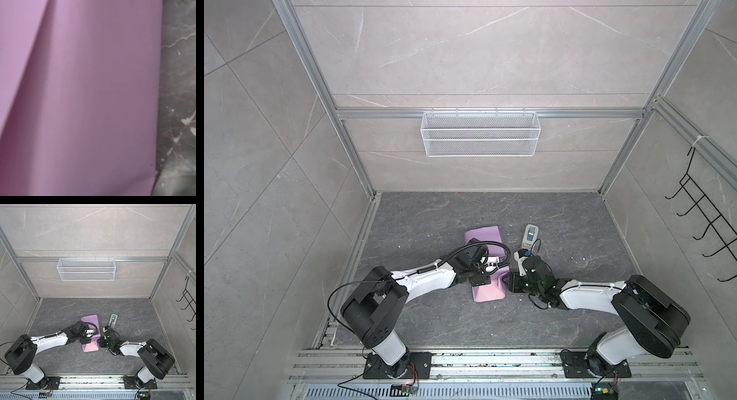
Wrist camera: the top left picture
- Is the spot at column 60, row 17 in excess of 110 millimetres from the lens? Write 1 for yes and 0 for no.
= 0
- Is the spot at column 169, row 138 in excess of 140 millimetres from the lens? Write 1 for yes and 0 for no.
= 0
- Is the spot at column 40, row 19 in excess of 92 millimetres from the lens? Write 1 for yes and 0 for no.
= 0
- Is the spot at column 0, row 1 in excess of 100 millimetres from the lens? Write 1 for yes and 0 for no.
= 0
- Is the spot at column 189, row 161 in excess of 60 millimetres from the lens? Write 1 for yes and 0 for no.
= 1
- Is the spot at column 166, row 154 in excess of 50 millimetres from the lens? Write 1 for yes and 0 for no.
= 1
